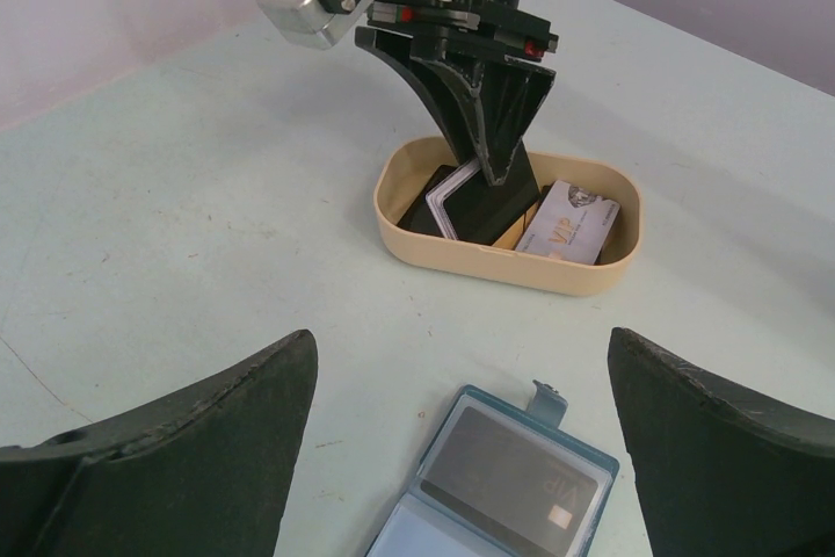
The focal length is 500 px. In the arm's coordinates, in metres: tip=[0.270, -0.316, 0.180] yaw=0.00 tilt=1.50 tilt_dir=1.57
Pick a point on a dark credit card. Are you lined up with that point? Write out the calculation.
Dark credit card: pixel (496, 478)
Spot straight below the gripper: (455, 476)
Offset right in the image ≈ 0.022 m
Offset up in the image ≈ -0.001 m
Image right, in the arm's axes = (cos(yaw), sin(yaw)) = (cos(0.00), sin(0.00)) = (1.000, 0.000)
Image up, in the arm's axes = (-sin(yaw), cos(yaw)) = (0.000, 1.000)
Move = offset right × image right + offset up × image up = 0.022 × (1.000, 0.000) + (-0.001) × (0.000, 1.000) = (0.022, -0.001) m
Goal = tip + move = (0.270, -0.316) + (0.022, -0.001) = (0.292, -0.317) m
Distance to move = √(0.022² + (-0.001)²) = 0.022 m
Lined up (within 0.02 m)? 0.022 ≥ 0.02, so no
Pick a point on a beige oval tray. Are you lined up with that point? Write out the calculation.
Beige oval tray: pixel (463, 258)
Spot straight below the gripper: (455, 476)
Offset right in the image ≈ 0.003 m
Offset up in the image ≈ 0.138 m
Image right, in the arm's axes = (cos(yaw), sin(yaw)) = (cos(0.00), sin(0.00)) = (1.000, 0.000)
Image up, in the arm's axes = (-sin(yaw), cos(yaw)) = (0.000, 1.000)
Move = offset right × image right + offset up × image up = 0.003 × (1.000, 0.000) + 0.138 × (0.000, 1.000) = (0.003, 0.138) m
Goal = tip + move = (0.270, -0.316) + (0.003, 0.138) = (0.273, -0.178) m
Distance to move = √(0.003² + 0.138²) = 0.138 m
Lined up (within 0.02 m)? 0.138 ≥ 0.02, so no
